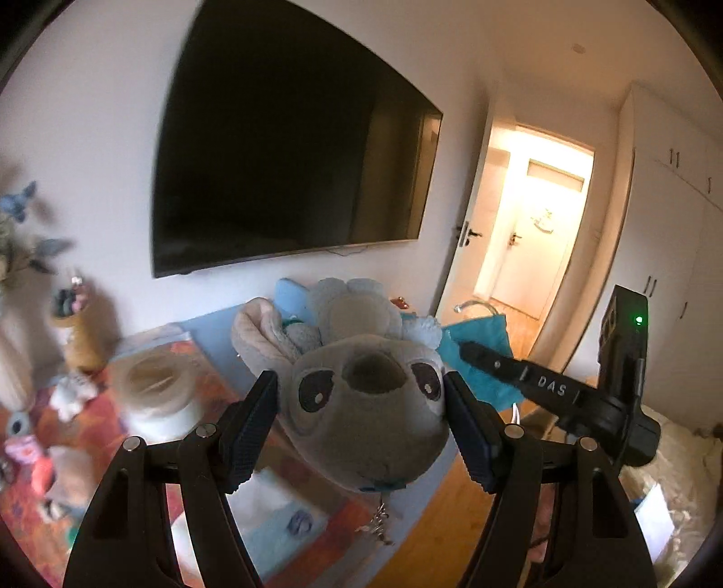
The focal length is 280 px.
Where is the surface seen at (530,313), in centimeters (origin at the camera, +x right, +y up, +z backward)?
(236.4, -15.0, -328.2)

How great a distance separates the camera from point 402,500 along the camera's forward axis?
0.290 m

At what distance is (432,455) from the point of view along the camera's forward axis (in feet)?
0.312

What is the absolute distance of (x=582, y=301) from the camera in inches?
68.56

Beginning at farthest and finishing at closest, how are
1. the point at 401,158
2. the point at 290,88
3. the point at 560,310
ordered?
the point at 560,310 > the point at 401,158 > the point at 290,88

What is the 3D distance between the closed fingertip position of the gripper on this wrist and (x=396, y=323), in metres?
0.032

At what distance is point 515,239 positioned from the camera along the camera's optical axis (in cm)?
321.5

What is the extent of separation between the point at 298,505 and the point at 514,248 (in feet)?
12.601

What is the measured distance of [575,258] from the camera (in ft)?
5.896

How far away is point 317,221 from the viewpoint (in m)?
0.625

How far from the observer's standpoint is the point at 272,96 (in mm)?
385

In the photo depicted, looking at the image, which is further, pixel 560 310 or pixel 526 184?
pixel 526 184

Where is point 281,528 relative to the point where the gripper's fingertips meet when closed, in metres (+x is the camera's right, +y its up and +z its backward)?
(-0.070, -0.171, -0.052)

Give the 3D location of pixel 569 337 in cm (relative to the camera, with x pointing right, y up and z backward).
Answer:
(172.5, -28.5, -177.3)

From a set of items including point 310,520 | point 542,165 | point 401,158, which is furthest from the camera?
point 542,165

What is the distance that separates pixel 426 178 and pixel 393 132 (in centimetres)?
30.5

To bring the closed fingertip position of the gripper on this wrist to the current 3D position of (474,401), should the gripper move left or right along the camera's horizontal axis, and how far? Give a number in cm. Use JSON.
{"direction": "right", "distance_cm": 4.2}

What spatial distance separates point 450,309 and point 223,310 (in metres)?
1.741

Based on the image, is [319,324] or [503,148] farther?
[503,148]

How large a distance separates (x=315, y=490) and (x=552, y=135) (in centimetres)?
285.9

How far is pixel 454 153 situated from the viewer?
1.280m

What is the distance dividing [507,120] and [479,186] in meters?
0.812

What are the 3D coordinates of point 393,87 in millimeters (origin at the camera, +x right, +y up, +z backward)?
(99, 605, -609)

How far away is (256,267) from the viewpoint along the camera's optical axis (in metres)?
0.654

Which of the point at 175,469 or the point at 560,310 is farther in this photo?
the point at 560,310

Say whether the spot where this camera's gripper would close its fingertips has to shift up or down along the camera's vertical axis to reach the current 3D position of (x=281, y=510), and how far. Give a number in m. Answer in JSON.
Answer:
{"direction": "down", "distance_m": 0.163}

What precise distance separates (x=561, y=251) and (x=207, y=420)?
390.7 cm
